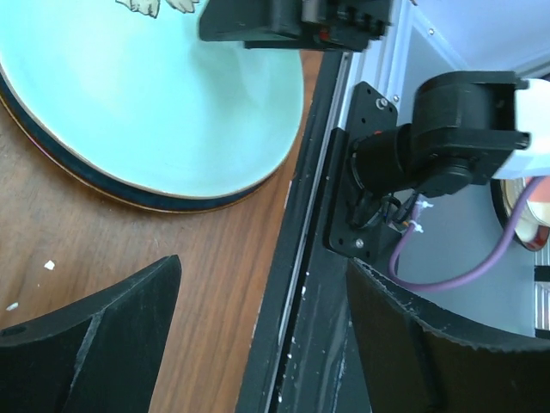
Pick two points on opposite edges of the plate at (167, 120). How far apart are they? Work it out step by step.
Real size ≈ 12.3 cm
Edge pixels: (144, 207), (153, 19)
Size in the image = √((153 − 144)² + (207 − 19)²) = 188 px
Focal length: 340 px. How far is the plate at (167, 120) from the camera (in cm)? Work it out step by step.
Depth = focal length × real size / size in the image = 340 × 12.3 / 188 = 22.2 cm
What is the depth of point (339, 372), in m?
0.313
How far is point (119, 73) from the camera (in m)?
0.202
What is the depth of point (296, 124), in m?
0.263
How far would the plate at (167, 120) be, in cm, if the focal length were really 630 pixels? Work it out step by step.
Depth = focal length × real size / size in the image = 630 × 12.3 / 188 = 41.2 cm
